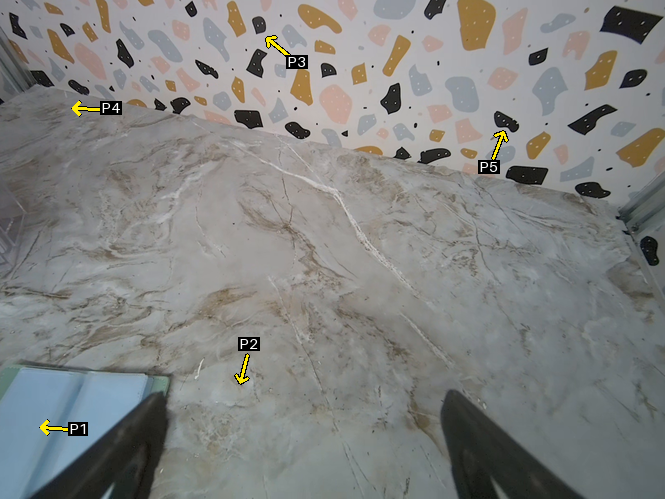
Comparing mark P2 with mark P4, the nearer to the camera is mark P2.
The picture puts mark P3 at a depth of 42.5 centimeters.
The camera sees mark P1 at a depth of 21.5 centimeters.
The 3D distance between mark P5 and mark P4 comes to 77.7 centimeters.
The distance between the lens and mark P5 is 45.7 centimeters.
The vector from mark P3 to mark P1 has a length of 51.7 centimeters.
